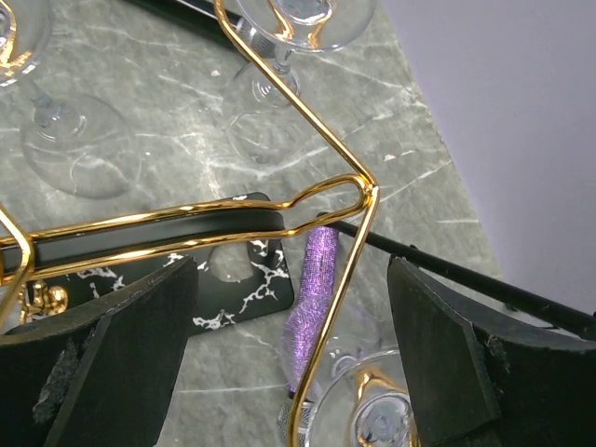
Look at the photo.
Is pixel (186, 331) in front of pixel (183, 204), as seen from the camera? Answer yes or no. yes
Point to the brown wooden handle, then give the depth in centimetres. not in this picture
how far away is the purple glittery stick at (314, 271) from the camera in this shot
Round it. 42 cm
